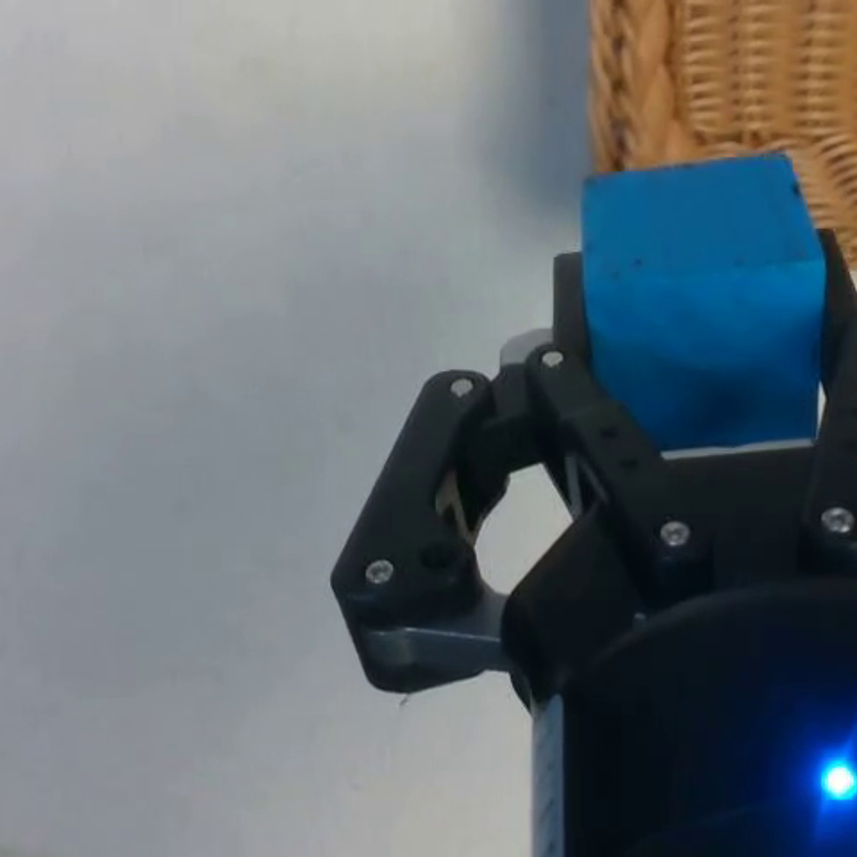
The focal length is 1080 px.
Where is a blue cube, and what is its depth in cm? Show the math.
Pixel: (704, 293)
Edge pixels: (586, 317), (824, 294)
Size in the image = sqrt((824 - 586)^2 + (317 - 294)^2) = 239 px
True size ≈ 4.1 cm
Distance = focal length * true size / size in the image = 1080 * 4.1 / 239 = 18.5 cm
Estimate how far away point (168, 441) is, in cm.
45.5
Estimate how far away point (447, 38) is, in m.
0.376
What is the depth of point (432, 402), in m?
0.181
